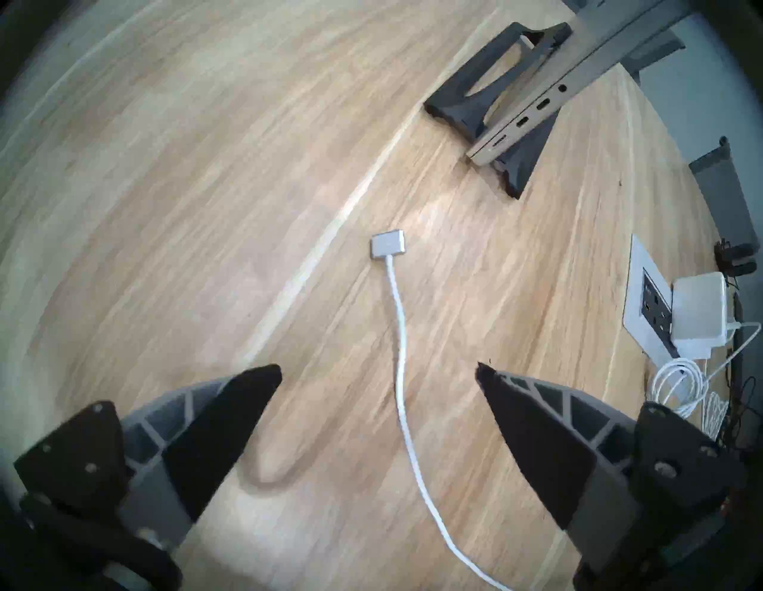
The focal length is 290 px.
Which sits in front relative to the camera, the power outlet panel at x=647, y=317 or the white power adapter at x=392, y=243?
the white power adapter
